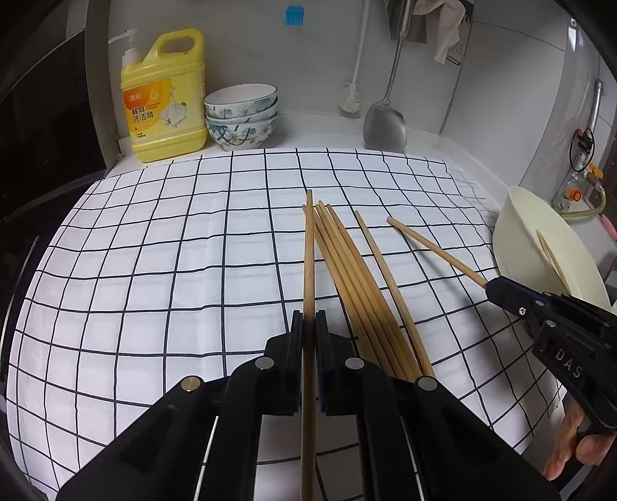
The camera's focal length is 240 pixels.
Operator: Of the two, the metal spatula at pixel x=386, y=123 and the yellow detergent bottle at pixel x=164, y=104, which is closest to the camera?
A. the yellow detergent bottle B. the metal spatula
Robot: A.
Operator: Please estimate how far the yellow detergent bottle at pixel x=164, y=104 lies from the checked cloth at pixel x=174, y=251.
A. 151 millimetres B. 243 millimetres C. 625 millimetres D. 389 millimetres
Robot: B.
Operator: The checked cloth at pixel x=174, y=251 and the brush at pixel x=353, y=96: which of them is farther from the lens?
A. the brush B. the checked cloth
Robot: A.
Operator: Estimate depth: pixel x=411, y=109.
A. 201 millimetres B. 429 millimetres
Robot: B.
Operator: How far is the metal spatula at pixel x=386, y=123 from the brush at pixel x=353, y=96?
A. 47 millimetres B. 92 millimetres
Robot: B.
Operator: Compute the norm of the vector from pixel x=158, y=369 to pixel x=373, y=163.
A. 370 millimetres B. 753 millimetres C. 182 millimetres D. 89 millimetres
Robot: A.
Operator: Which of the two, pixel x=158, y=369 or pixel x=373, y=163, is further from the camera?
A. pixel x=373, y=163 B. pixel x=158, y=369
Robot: A.
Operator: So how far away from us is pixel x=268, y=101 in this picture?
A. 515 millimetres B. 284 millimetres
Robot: B.
